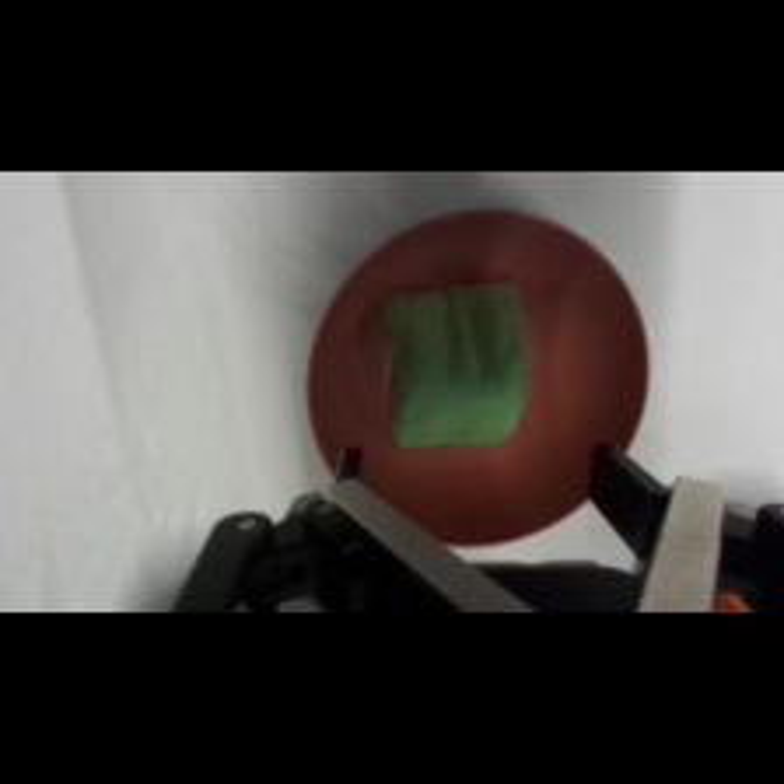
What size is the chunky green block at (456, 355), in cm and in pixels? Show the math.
Physical size ≈ 9.5 cm
Endpoints: (452, 290), (462, 444)
Size in pixels = √((462 - 452)² + (444 - 290)²) = 154 px
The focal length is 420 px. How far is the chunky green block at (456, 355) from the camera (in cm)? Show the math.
Depth = focal length · physical size / size in pixels = 420 · 9.5 / 154 = 25.9 cm
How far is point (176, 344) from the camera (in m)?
0.260
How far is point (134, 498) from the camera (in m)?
0.281
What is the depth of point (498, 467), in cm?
26.8
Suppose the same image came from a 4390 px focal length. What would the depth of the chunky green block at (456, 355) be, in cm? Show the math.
Depth = focal length · physical size / size in pixels = 4390 · 9.5 / 154 = 270.8 cm
